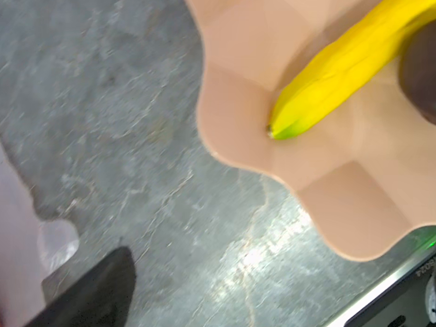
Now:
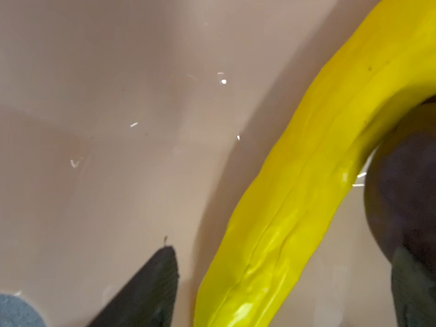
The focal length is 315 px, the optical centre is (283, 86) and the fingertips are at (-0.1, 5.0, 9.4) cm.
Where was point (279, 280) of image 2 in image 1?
[341, 87]
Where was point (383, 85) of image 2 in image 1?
out of view
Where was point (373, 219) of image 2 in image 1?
[402, 75]
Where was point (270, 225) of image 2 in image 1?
[344, 55]
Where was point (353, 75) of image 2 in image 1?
out of view
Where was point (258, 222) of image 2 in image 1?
[338, 51]
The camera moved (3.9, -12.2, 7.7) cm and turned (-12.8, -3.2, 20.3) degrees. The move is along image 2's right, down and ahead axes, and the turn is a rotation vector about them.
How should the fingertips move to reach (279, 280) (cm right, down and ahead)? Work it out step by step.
Match in image 1: (341, 87)
Lens distortion: small
With the camera's turn undone = (341, 87) rotated by (12.8, 3.2, -20.3) degrees = (345, -8)
Parallax in y = -8 − 280 = -288 px
Pixels from centre = -8 − 86 = -94 px
Depth = (focal length × move down − pixels from centre × move ahead) ÷ parallax = (315 × (-12.2) − (-94) × 7.7) ÷ (-288) = (-3843 − (-723.8)) ÷ (-288) = -3119.2 ÷ (-288) = 10.8 cm
Right of the camera ≈ -0.2 cm
Down from the camera ≈ 6.2 cm
Offset = (right, down, depth) − fingertips = (-0.2, 6.2, 10.8) − (-0.1, 5.0, 9.4) = (-0.1, 1.2, 1.4) cm
Between the fingers? maybe
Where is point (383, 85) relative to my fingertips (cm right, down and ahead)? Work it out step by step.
Match in image 1: out of view, so can't triangulate
Depth ≈ 9.5 cm
Right of the camera = (x − centre x) × depth ÷ focal length = (383 − 283) × 9.5 ÷ 315 = 3.0 cm
Down from the camera = (y − centre y) × depth ÷ focal length = (85 − 86) × 9.5 ÷ 315 = 0.0 cm
Offset = (right, down, depth) − fingertips = (3.0, 0.0, 9.5) − (-0.1, 5.0, 9.4) = (3.1, -5.0, 0.1) cm
Between the fingers? no
